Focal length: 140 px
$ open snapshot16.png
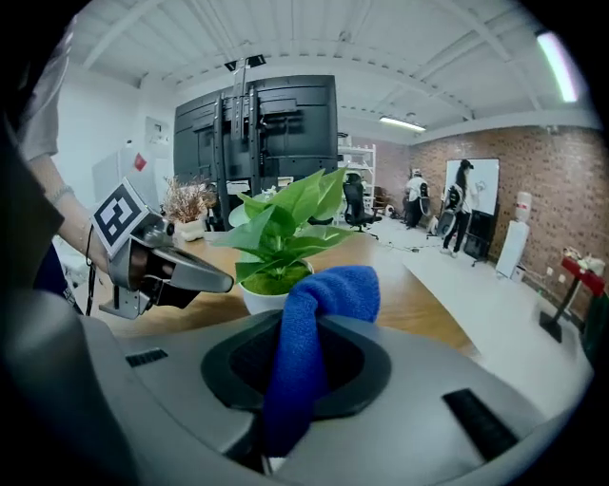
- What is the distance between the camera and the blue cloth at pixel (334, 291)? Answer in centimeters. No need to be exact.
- Roughly 10 cm.
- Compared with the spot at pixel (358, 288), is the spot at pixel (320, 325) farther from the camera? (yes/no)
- no
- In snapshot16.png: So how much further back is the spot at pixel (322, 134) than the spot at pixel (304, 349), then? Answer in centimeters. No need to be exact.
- The gap is 63 cm.
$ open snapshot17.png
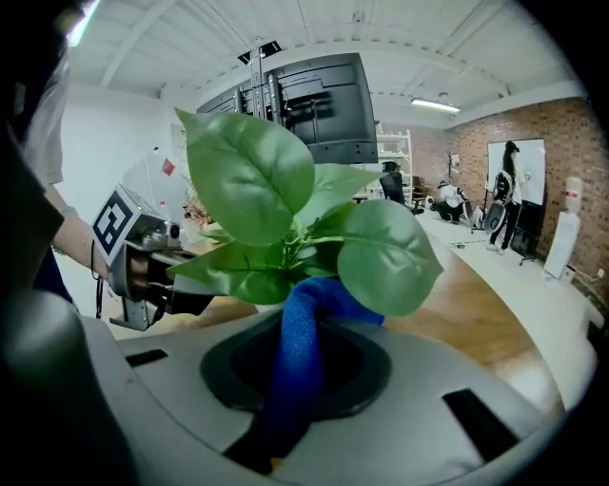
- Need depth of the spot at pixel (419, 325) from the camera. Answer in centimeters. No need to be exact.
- Around 13 cm.
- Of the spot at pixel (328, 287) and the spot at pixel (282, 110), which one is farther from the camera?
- The spot at pixel (282, 110) is more distant.
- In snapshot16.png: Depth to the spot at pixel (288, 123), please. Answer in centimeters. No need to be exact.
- 68 cm from the camera.
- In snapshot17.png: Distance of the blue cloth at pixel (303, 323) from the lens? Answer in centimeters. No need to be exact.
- 9 cm, roughly.
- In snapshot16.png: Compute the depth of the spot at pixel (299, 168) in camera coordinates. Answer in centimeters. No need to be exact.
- Its depth is about 75 cm.
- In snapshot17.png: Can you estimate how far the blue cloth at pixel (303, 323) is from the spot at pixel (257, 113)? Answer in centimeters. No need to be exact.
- I'd say 89 cm.
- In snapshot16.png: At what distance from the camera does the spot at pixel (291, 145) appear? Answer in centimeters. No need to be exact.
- It's 72 cm away.
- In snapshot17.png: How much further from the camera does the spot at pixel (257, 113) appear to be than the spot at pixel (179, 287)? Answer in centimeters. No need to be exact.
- The gap is 46 cm.
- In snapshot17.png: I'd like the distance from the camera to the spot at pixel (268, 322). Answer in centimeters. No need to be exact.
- The depth is 8 cm.
